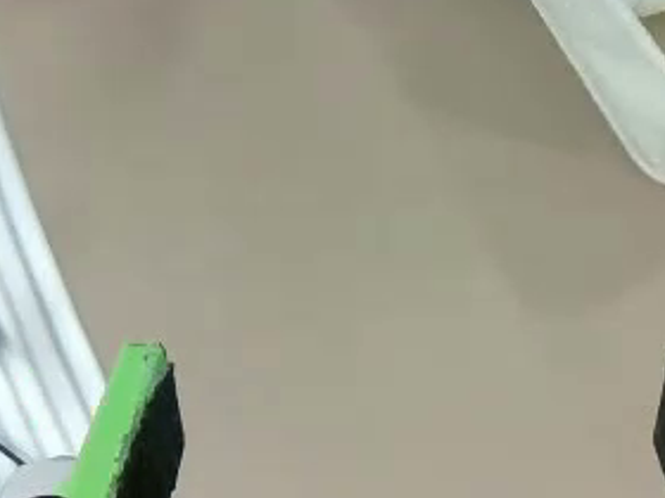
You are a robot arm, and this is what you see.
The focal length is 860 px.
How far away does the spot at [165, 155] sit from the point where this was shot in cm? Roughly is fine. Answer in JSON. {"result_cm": 50}
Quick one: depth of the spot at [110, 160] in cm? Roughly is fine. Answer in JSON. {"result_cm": 51}
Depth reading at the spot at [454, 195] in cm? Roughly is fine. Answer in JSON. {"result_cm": 45}
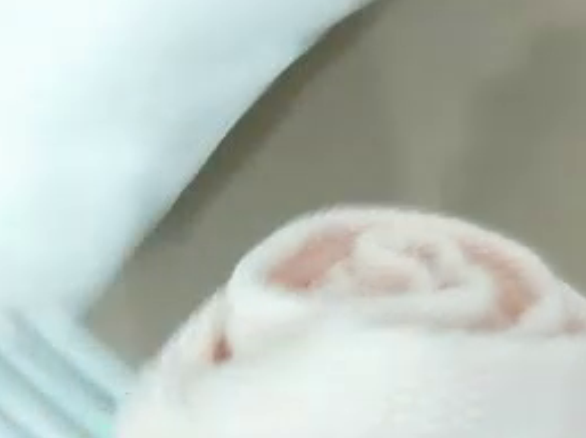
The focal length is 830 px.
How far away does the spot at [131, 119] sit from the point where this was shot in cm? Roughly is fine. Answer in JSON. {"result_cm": 19}
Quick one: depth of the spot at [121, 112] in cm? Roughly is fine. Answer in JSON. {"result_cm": 19}
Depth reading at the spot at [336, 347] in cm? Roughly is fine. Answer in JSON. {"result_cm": 9}
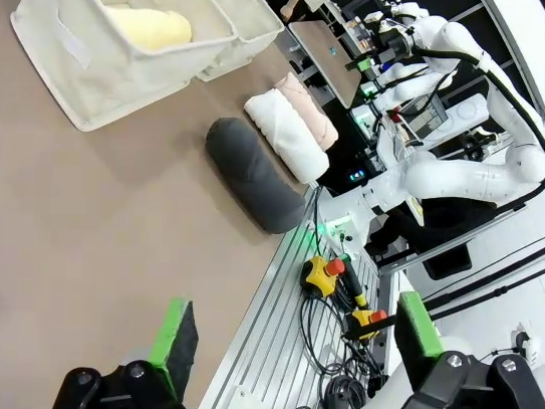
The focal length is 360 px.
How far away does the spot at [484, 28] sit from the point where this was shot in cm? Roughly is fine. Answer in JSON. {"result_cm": 331}
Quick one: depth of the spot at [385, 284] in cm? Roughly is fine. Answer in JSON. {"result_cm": 128}
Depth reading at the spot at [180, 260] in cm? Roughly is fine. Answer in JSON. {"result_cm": 44}
